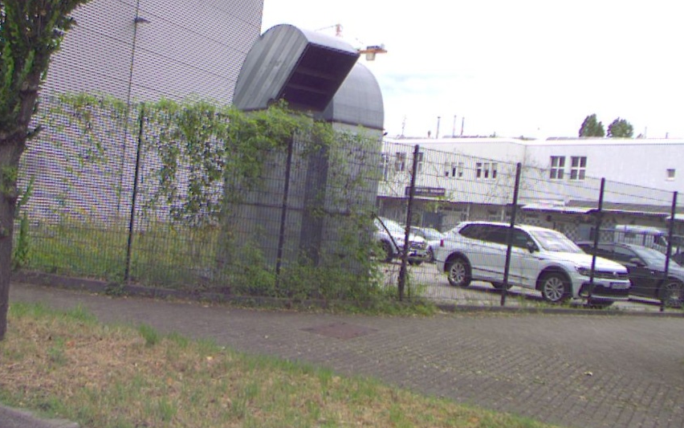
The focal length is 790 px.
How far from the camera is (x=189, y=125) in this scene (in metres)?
11.4

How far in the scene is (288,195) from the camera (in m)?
12.0

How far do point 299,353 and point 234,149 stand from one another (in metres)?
3.79

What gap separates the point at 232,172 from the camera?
37.6 ft

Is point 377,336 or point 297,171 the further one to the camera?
point 297,171

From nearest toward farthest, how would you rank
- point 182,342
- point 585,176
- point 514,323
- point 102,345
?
point 102,345 < point 182,342 < point 514,323 < point 585,176

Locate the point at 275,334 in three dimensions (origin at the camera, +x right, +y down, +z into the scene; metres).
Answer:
(-0.82, 1.41, 9.62)

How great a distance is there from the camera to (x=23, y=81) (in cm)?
609

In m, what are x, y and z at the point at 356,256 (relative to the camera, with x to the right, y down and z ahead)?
(0.21, 0.66, 12.82)

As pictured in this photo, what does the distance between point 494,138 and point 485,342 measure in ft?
235

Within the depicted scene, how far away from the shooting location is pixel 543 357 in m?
10.6

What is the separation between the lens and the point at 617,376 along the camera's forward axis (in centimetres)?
992

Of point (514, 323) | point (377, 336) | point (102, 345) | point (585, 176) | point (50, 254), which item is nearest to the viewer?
point (102, 345)

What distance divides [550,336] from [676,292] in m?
9.65

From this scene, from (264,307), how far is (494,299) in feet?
24.7

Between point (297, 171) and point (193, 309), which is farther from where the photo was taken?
point (297, 171)

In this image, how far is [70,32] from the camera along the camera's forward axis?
6.81m

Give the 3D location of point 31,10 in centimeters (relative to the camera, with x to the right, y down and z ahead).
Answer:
(-246, -156, 606)

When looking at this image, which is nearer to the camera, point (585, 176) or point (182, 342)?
point (182, 342)

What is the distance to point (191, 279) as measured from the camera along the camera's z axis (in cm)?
1221

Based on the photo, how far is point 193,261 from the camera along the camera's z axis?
1232 cm

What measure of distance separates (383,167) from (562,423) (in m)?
6.65

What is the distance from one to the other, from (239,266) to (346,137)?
105 inches
